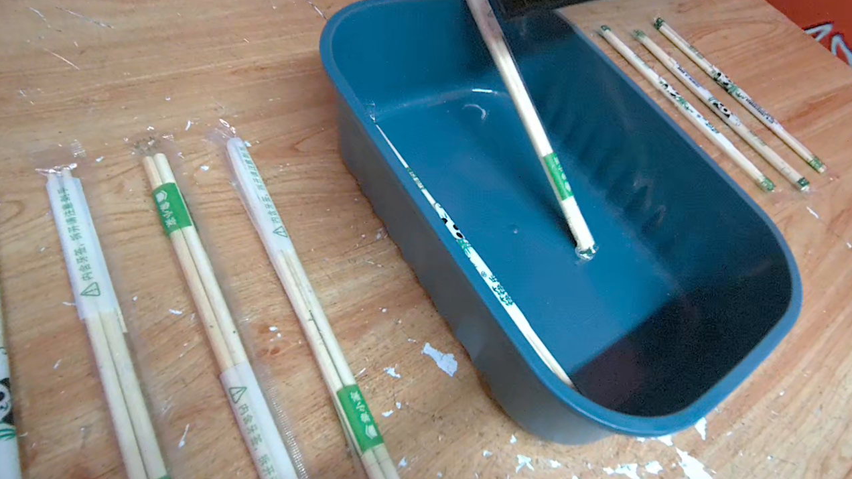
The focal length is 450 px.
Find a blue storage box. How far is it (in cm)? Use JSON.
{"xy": [660, 320], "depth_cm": 25.9}
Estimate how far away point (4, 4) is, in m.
0.264
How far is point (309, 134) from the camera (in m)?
0.269
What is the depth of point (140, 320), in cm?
19.3
